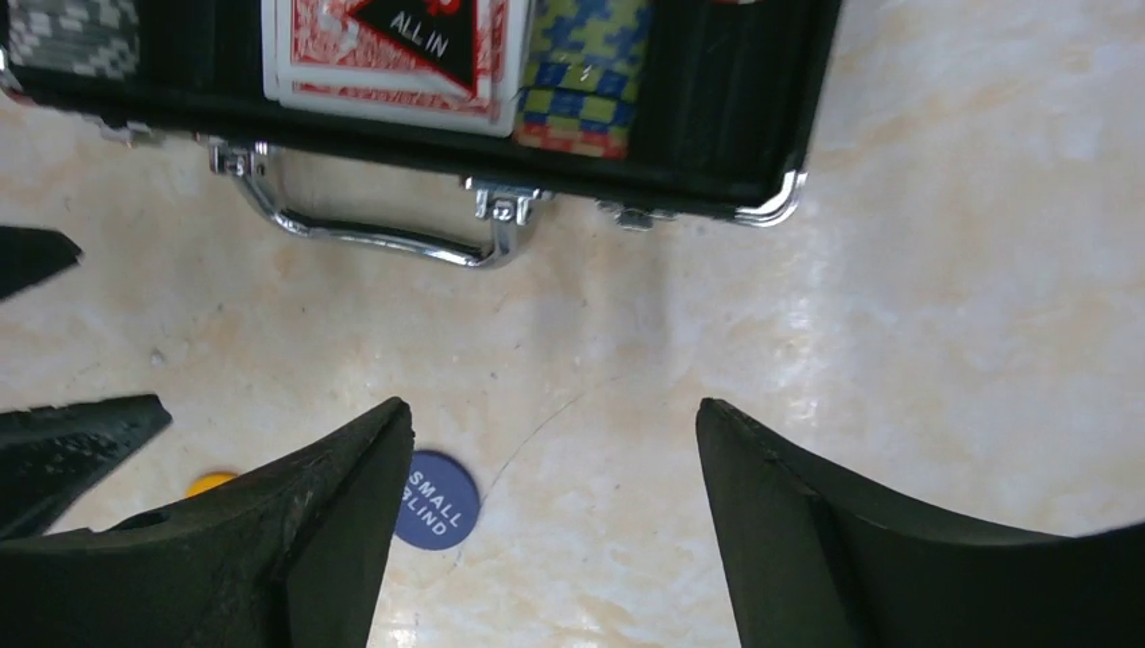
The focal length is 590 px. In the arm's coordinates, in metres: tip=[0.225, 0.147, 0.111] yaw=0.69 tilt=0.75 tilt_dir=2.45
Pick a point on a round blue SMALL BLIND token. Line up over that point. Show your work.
Round blue SMALL BLIND token: at (439, 512)
Spot straight below the gripper: (599, 346)
Gap right in the image: about -0.071 m
Gap up in the image: about -0.079 m
Image right, in the arm's axes = (cos(yaw), sin(yaw)) = (cos(0.69), sin(0.69)) = (0.771, 0.637)
Image up, in the arm's axes = (-sin(yaw), cos(yaw)) = (-0.637, 0.771)
Move = gap right * image right + gap up * image up = -0.071 * (0.771, 0.637) + (-0.079) * (-0.637, 0.771) = (-0.004, -0.106) m
New position = tip + move = (0.225, 0.147) + (-0.004, -0.106) = (0.221, 0.041) m
Length of the move = sqrt((-0.004)^2 + (-0.106)^2) = 0.106 m
Lined up before the move (within 0.02 m)? 0.106 >= 0.02, so no
